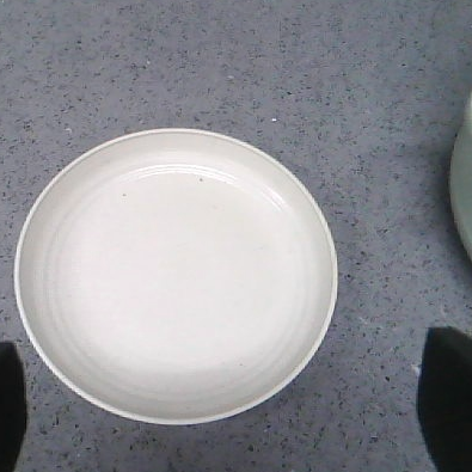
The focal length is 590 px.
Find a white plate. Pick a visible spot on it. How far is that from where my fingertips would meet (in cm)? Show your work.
Where the fingertips would meet: pixel (222, 373), depth ≈ 12.0 cm
White plate: pixel (177, 265), depth ≈ 37.7 cm
Forward = object depth − fingertip depth = 37.7 − 12.0 = 25.7 cm
Right of the fingertips ≈ -2.8 cm
Down from the fingertips ≈ -0.4 cm
Total distance = √(forward² + right² + down²) = √(25.7² + (-2.8)² + (-0.4)²) = 25.9 cm
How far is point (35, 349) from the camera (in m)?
0.352
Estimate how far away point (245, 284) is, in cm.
37.4
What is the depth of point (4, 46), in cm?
46.8
